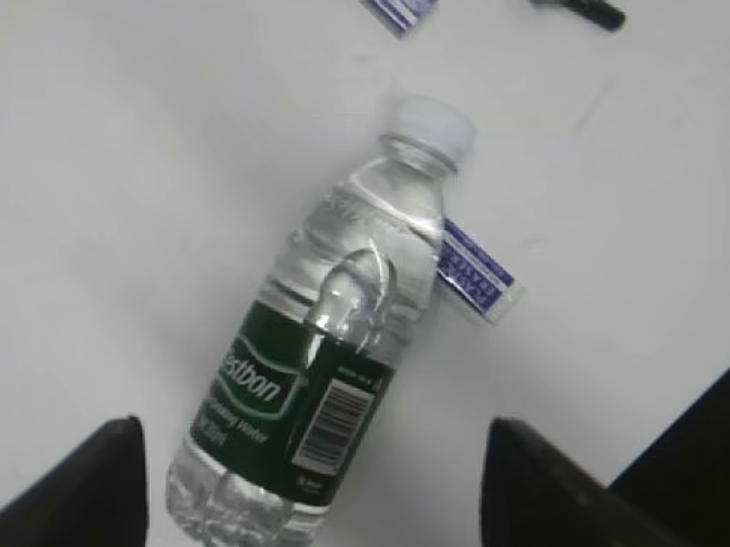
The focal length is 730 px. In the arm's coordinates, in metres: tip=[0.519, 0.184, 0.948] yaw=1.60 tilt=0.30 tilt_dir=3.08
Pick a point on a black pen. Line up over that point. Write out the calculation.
Black pen: pixel (587, 3)
Going straight down, the gripper lands at: (293, 347)
Gap right in the image ≈ 0.120 m
Gap up in the image ≈ 0.131 m
Image right, in the arm's axes = (cos(yaw), sin(yaw)) = (cos(1.60), sin(1.60)) = (-0.029, 1.000)
Image up, in the arm's axes = (-sin(yaw), cos(yaw)) = (-1.000, -0.029)
Move = gap right · image right + gap up · image up = 0.120 · (-0.029, 1.000) + 0.131 · (-1.000, -0.029) = (-0.134, 0.116) m
Goal = tip + move = (0.519, 0.184) + (-0.134, 0.116) = (0.385, 0.300) m
Length of the move = √((-0.134)² + 0.116²) = 0.177 m
Already lined up (within 0.02 m)? 0.177 ≥ 0.02, so no
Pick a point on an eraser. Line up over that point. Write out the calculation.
Eraser: pixel (467, 271)
Going straight down, the gripper lands at: (293, 347)
Gap right in the image ≈ 0.071 m
Gap up in the image ≈ 0.023 m
Image right, in the arm's axes = (cos(yaw), sin(yaw)) = (cos(1.60), sin(1.60)) = (-0.029, 1.000)
Image up, in the arm's axes = (-sin(yaw), cos(yaw)) = (-1.000, -0.029)
Move = gap right · image right + gap up · image up = 0.071 · (-0.029, 1.000) + 0.023 · (-1.000, -0.029) = (-0.025, 0.070) m
Goal = tip + move = (0.519, 0.184) + (-0.025, 0.070) = (0.494, 0.254) m
Length of the move = √((-0.025)² + 0.070²) = 0.074 m
Already lined up (within 0.02 m)? 0.074 ≥ 0.02, so no
